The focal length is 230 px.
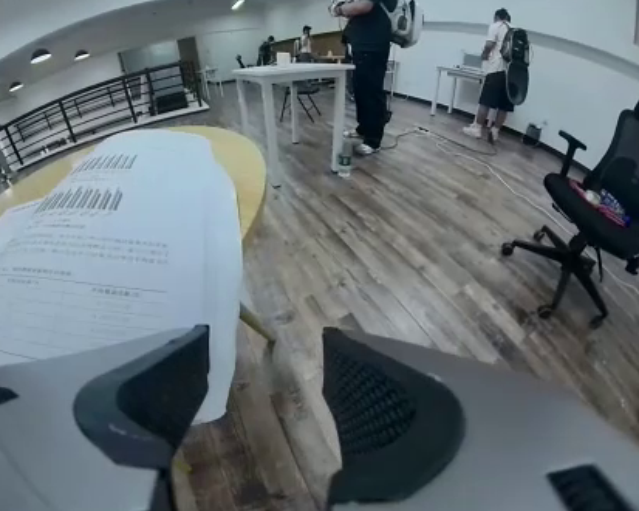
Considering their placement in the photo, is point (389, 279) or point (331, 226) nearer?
point (389, 279)

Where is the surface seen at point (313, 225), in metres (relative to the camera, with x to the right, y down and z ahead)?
(-0.031, -0.163, 1.291)

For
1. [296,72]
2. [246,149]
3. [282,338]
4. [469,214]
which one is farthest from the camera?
[469,214]

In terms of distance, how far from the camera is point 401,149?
2.095m

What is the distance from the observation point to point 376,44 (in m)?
1.353

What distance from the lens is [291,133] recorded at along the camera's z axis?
2362mm

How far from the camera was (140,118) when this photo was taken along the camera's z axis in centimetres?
323.0

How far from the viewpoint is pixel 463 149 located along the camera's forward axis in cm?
217.9

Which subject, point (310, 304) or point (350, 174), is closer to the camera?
point (310, 304)

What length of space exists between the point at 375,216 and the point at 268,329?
875mm

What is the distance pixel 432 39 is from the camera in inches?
117.25

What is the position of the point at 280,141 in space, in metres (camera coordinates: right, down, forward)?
(-0.359, -1.154, 2.191)

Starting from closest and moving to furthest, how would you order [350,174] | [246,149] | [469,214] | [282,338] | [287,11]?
1. [246,149]
2. [282,338]
3. [469,214]
4. [350,174]
5. [287,11]

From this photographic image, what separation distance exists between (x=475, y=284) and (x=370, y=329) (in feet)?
1.871

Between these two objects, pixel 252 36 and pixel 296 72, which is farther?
pixel 252 36

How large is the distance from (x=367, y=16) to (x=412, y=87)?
3.291 metres

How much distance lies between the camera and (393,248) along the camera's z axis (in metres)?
1.195

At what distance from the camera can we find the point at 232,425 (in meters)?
0.620

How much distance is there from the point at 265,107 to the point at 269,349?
48.49 inches

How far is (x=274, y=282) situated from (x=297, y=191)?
75.9 centimetres

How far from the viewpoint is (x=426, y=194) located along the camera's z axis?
1556mm

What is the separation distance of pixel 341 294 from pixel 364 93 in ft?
5.222

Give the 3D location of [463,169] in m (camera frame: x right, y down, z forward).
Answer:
(1.249, -0.675, 1.852)
